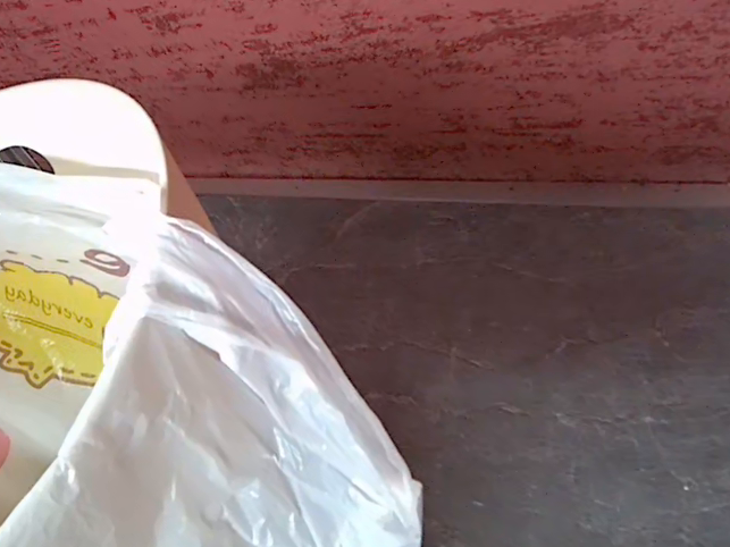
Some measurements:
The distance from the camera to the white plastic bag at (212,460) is 19.9 centimetres.
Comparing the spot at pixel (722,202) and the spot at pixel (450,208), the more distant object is the spot at pixel (450,208).
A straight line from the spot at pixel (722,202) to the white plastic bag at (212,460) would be 43.1 centimetres long.
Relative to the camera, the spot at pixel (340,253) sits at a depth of 62.0 centimetres.
